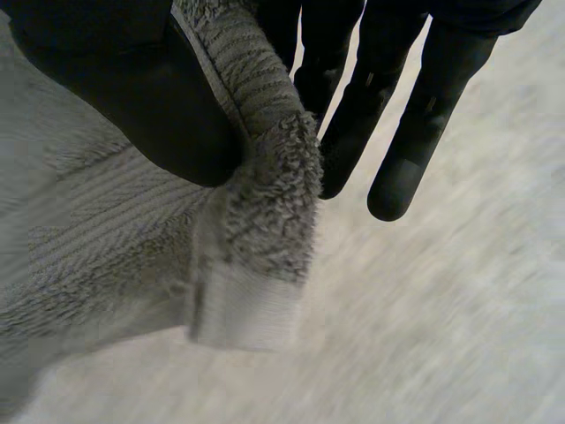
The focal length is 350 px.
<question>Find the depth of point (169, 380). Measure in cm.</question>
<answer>Maybe 49.8 centimeters.</answer>
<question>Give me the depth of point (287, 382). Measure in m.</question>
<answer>Maybe 0.523 meters.</answer>
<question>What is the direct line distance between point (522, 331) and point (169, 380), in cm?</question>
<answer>That's roughly 58.5 centimeters.</answer>
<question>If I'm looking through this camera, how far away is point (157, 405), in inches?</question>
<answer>Maybe 19.4 inches.</answer>
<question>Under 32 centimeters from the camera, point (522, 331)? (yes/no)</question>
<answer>No.</answer>
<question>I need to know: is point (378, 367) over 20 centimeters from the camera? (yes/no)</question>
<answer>Yes.</answer>
